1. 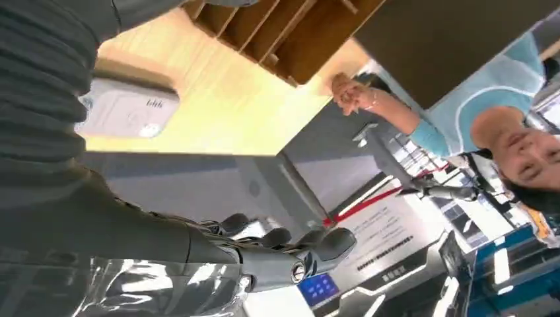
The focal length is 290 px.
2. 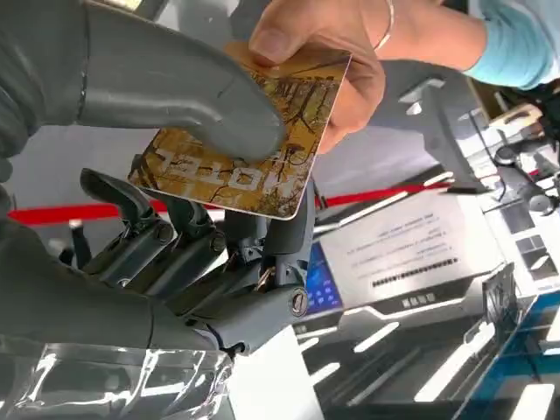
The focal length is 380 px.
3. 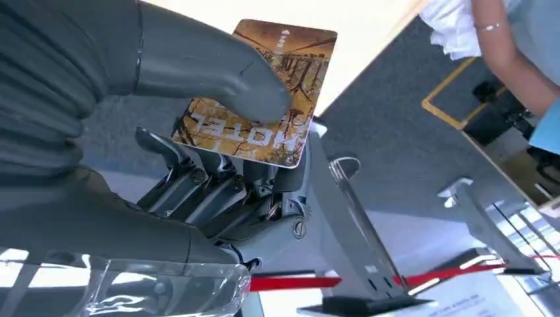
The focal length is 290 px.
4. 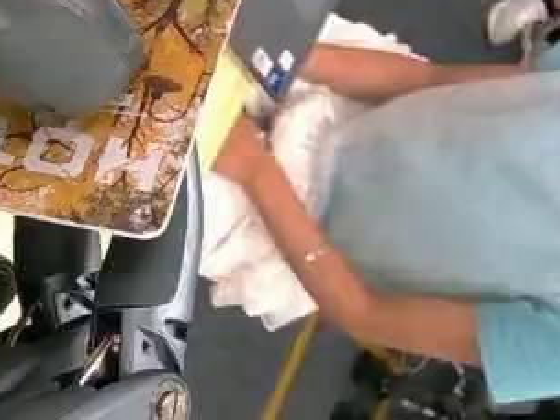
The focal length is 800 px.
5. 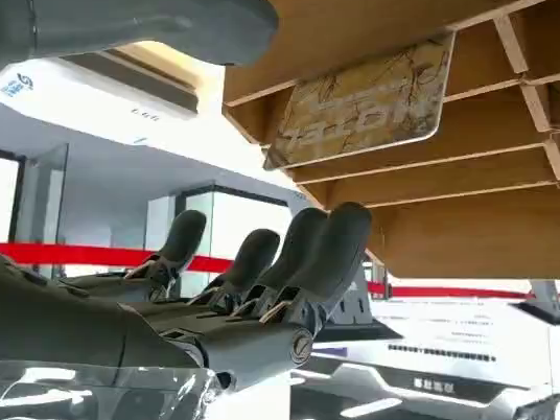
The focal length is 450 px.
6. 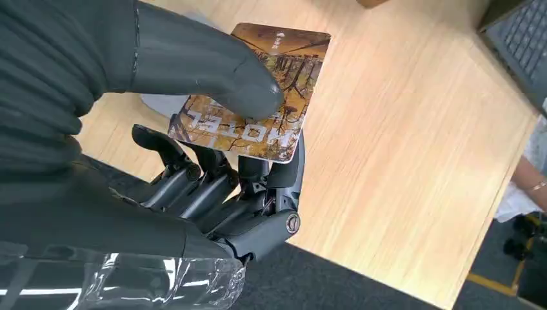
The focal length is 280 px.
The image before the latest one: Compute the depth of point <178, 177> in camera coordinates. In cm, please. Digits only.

353.6

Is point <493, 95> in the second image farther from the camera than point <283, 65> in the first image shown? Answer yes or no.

Yes.

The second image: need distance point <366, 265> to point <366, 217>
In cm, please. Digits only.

99.6

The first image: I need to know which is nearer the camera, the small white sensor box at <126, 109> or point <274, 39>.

point <274, 39>

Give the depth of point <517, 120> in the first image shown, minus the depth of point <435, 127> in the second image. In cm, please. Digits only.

-235.0

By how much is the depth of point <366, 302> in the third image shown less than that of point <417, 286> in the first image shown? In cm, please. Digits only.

586.3

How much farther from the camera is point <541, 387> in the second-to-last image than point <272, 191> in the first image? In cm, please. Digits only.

481.7

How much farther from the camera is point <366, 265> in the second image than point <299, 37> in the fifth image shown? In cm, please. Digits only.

782.7

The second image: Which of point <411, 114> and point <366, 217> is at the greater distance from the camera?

point <366, 217>

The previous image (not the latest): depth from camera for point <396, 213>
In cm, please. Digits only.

25.7

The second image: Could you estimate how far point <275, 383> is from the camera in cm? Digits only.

342.5

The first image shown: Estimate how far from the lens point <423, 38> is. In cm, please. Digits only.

35.3

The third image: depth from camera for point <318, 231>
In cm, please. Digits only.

127.0

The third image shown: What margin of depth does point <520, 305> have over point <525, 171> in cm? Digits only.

341.0

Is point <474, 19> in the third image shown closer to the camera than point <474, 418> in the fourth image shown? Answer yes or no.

Yes.

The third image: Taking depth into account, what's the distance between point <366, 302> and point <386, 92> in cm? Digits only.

113.9

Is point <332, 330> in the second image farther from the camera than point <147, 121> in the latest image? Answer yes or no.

Yes.

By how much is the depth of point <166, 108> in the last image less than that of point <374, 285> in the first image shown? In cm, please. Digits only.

725.9

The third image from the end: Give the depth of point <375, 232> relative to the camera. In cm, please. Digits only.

100.3

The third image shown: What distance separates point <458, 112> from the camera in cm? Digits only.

199.9

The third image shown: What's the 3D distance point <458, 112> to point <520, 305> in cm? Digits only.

565.0

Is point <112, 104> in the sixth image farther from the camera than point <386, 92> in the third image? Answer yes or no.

No.

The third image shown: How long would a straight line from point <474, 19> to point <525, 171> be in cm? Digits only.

186.3

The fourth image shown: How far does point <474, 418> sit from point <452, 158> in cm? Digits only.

166.6

